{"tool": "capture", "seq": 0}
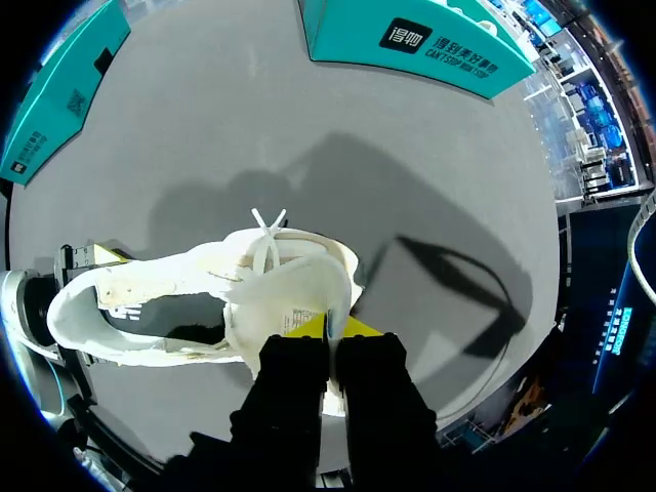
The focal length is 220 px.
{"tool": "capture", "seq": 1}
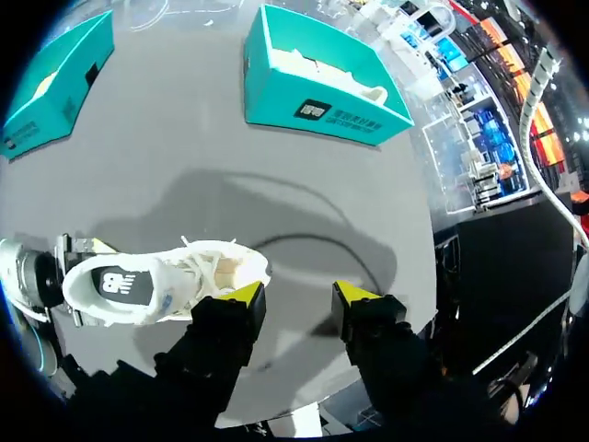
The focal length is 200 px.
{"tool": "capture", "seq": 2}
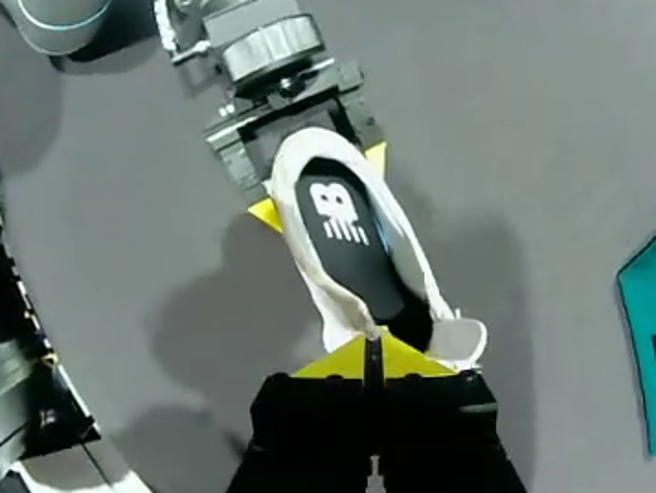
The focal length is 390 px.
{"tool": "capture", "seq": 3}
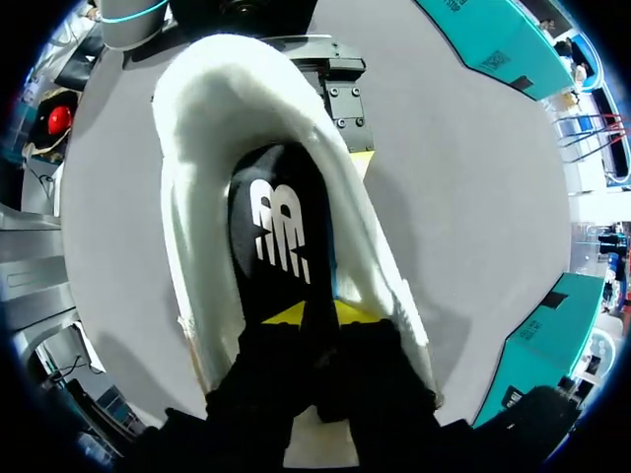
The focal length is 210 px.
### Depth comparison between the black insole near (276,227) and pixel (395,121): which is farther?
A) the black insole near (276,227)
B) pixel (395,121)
B) pixel (395,121)

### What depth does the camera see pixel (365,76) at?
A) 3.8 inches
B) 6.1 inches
B) 6.1 inches

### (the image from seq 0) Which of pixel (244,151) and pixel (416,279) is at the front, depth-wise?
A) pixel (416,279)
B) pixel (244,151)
B) pixel (244,151)

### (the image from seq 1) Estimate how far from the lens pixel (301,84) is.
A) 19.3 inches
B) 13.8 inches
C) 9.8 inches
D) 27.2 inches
C) 9.8 inches

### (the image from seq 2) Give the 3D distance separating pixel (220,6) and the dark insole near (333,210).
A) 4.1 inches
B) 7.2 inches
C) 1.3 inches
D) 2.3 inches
B) 7.2 inches

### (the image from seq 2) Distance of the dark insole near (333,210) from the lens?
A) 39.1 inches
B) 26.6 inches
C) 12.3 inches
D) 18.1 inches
C) 12.3 inches

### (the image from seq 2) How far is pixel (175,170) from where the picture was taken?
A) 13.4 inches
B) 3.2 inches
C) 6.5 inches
A) 13.4 inches

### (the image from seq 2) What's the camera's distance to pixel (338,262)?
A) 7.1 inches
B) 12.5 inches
B) 12.5 inches

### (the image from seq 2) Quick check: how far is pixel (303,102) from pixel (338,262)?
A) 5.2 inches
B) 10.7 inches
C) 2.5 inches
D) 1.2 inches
A) 5.2 inches

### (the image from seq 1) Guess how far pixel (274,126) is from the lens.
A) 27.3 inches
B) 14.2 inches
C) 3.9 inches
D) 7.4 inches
B) 14.2 inches

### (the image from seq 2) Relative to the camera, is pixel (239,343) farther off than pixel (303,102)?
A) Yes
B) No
A) Yes

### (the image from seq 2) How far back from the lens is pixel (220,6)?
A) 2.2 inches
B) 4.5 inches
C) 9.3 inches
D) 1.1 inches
C) 9.3 inches

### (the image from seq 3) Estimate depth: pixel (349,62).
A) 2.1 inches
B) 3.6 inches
B) 3.6 inches

